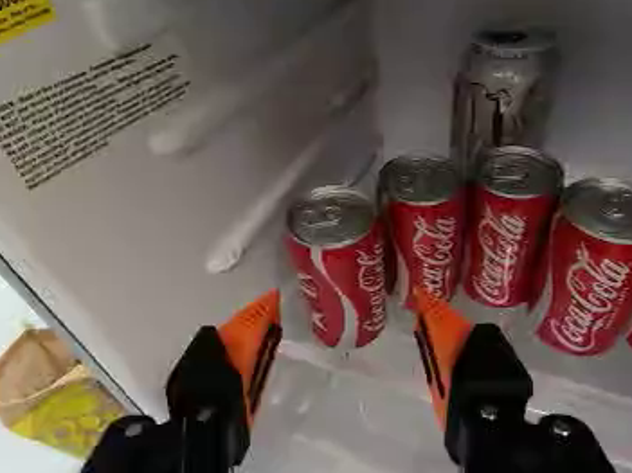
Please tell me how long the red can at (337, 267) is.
0.109m.

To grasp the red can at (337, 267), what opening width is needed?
0.052m wide.

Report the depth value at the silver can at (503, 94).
The depth is 0.286m.

